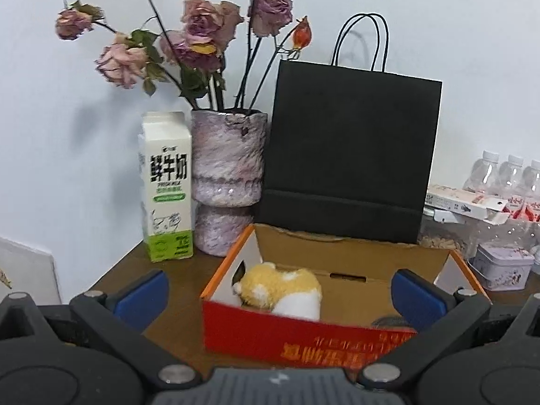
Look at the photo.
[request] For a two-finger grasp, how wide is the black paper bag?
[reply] 0.249m.
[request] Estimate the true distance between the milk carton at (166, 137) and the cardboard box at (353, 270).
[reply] 0.354m.
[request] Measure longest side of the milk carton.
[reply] 0.233m.
